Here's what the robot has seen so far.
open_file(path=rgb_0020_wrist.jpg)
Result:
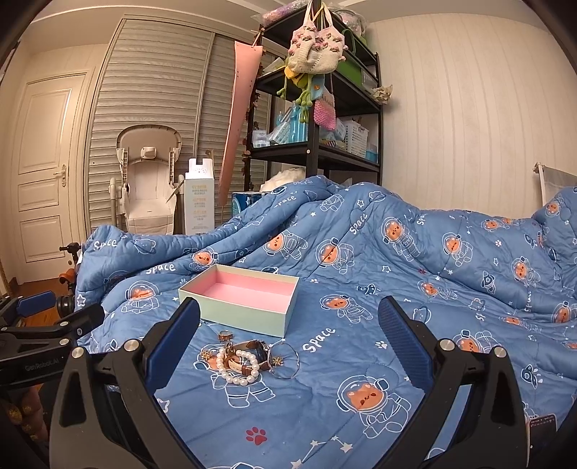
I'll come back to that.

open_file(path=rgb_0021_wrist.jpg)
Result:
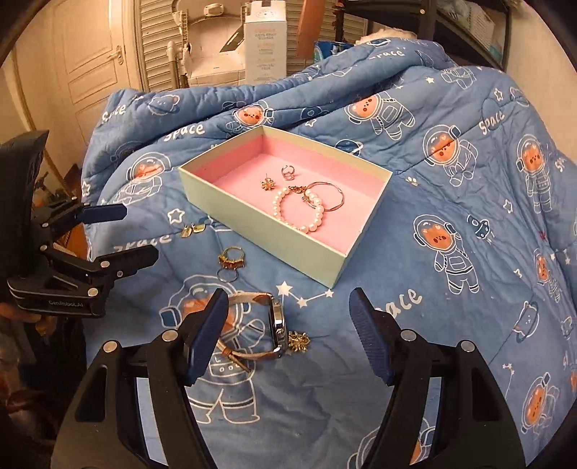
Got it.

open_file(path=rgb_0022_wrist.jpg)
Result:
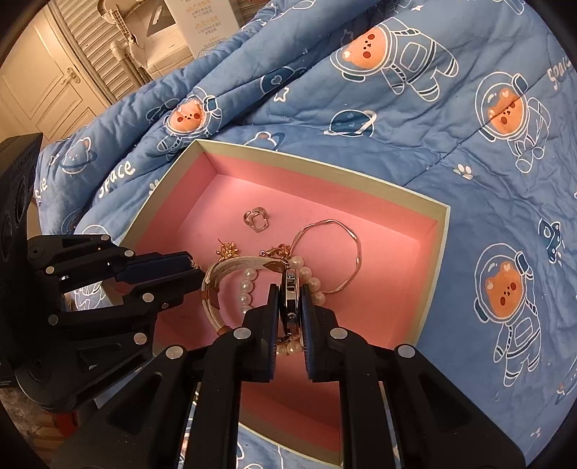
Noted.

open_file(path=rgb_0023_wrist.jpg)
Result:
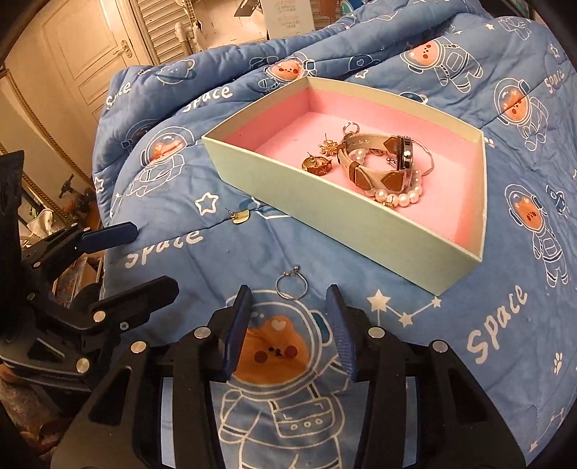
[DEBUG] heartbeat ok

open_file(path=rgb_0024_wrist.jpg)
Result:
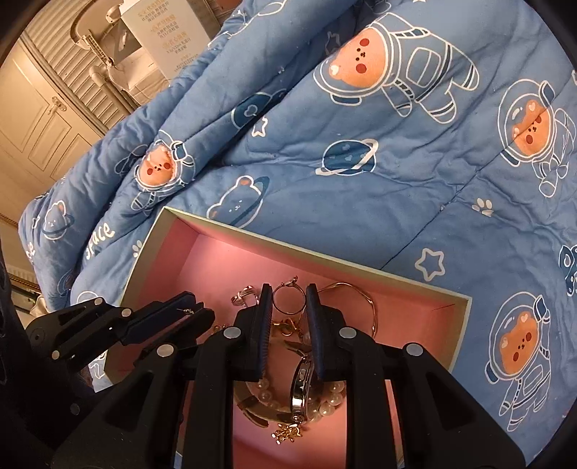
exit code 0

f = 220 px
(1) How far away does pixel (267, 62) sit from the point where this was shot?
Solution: approx. 5.1 inches
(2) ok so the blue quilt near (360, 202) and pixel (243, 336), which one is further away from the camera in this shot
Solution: the blue quilt near (360, 202)
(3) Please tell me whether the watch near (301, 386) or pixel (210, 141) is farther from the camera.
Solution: pixel (210, 141)
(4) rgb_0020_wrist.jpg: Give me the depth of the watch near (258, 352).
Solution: approx. 11.1 inches
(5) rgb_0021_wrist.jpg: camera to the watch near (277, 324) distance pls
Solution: approx. 5.5 inches
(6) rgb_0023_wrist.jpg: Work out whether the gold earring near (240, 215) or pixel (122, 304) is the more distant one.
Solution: the gold earring near (240, 215)
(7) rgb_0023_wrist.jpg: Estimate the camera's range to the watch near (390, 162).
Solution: approx. 6.9 inches
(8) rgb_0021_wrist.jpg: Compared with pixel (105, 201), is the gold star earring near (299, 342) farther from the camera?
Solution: nope
